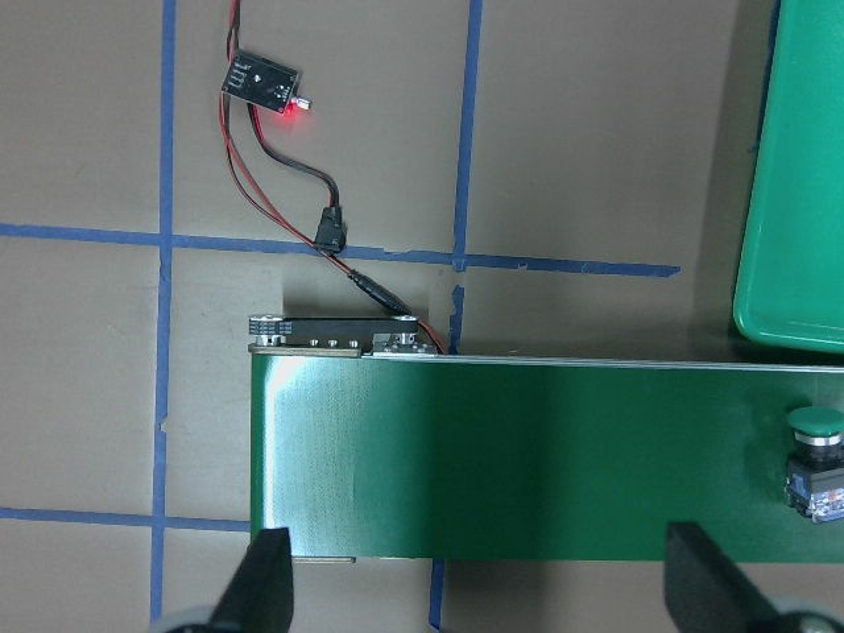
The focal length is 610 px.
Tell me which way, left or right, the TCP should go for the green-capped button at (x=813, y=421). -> Right for the green-capped button at (x=813, y=421).
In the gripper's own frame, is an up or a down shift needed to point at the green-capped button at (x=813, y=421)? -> It's down in the gripper's frame.
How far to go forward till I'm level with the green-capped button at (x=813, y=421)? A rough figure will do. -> 11 in more.
